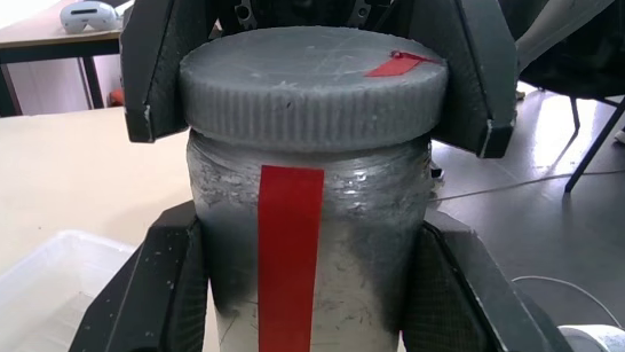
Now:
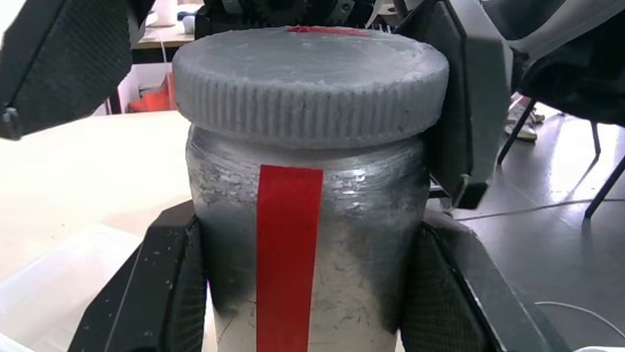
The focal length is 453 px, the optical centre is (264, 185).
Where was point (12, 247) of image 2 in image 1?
out of view
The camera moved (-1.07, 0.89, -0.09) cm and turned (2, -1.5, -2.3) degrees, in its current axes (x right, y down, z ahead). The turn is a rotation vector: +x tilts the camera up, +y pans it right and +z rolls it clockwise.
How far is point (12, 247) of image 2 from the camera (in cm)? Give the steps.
Match in image 1: out of view, so can't triangulate
Depth ≈ 38.9 cm
